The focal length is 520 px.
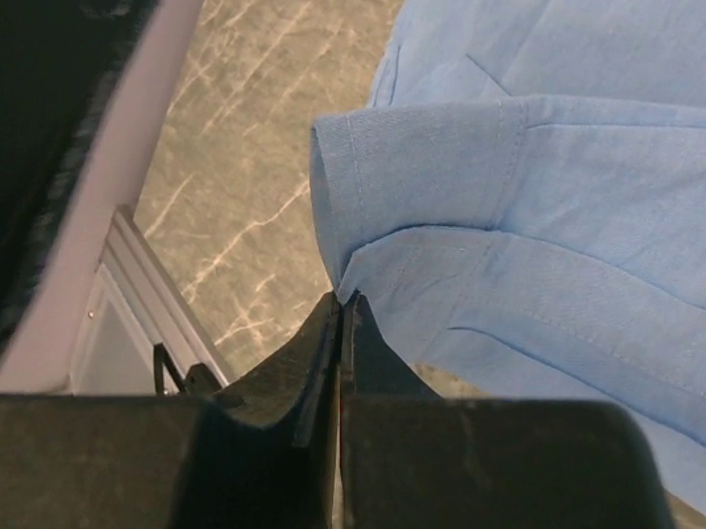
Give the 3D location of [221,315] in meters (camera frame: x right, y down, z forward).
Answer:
(-0.108, 0.042, 0.433)

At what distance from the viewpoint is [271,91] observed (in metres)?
0.366

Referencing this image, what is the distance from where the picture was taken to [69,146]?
0.286 ft

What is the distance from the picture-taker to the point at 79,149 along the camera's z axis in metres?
0.088

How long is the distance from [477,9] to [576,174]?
101 mm

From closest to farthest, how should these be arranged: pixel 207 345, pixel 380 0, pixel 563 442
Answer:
pixel 563 442 → pixel 380 0 → pixel 207 345

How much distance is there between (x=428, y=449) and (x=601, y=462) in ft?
0.034

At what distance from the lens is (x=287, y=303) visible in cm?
37.7

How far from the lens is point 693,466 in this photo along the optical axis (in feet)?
0.683

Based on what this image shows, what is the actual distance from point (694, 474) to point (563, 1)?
211 millimetres

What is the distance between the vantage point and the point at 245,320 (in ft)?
1.354

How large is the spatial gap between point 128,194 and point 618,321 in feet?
1.524

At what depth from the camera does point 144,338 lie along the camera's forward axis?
1.703 ft

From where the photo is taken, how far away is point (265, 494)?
55 mm

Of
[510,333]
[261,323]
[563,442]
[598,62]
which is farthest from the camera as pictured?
[261,323]

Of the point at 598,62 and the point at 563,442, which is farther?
the point at 598,62

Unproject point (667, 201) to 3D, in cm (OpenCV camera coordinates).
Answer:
(12.8, -2.5, 20.7)

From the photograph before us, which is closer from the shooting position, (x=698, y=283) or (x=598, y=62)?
(x=698, y=283)

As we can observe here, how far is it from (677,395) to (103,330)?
1.815 ft

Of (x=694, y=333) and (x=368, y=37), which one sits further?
(x=368, y=37)

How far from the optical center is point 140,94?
447mm

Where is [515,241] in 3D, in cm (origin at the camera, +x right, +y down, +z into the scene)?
(7.7, -1.1, 24.4)

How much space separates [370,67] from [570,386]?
0.208m
